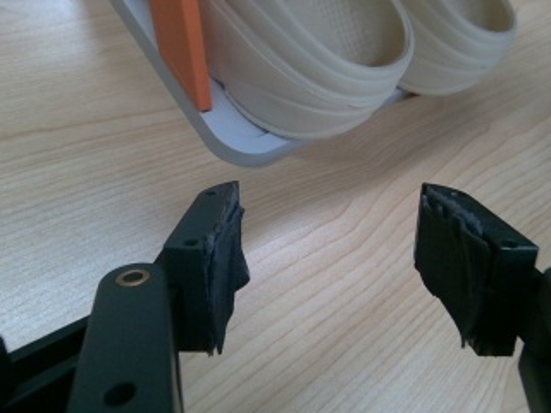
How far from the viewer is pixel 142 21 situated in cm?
18.4

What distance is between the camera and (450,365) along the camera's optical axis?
0.589 ft

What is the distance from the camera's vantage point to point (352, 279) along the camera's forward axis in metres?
0.180

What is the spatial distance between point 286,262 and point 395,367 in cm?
7.0

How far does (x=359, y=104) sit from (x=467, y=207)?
0.092 metres

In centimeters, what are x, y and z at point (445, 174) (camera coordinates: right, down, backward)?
(11.0, -2.1, -23.6)

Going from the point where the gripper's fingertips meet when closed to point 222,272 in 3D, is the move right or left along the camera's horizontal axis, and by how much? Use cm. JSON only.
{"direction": "left", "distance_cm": 2.7}

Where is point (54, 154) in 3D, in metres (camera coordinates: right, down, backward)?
(-0.090, -0.021, -0.155)

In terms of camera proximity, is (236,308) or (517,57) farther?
(517,57)

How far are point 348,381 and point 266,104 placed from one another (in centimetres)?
12.8

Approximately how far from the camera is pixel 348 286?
178mm

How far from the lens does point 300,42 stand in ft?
0.480

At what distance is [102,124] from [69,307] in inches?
3.13

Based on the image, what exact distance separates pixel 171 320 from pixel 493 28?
25.5 cm

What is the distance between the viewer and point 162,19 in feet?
0.538

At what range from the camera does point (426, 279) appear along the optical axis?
9.8cm

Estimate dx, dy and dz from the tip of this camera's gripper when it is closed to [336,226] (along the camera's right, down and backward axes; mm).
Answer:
(16, 4, -78)

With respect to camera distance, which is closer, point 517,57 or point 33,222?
point 33,222

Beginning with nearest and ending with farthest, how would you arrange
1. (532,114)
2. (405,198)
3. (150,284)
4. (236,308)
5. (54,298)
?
(150,284) < (54,298) < (236,308) < (405,198) < (532,114)

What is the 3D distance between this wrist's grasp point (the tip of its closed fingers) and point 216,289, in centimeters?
4.4

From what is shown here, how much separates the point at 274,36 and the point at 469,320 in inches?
4.91

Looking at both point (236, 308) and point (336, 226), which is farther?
point (336, 226)

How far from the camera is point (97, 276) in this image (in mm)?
142

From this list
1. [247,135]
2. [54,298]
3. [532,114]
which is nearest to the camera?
[54,298]

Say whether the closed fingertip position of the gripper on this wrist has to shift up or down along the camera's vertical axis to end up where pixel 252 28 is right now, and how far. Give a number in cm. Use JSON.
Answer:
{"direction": "up", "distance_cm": 8.0}

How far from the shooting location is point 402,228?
0.205 meters

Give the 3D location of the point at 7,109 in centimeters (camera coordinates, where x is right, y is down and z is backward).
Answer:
(-11.0, -4.0, -15.7)
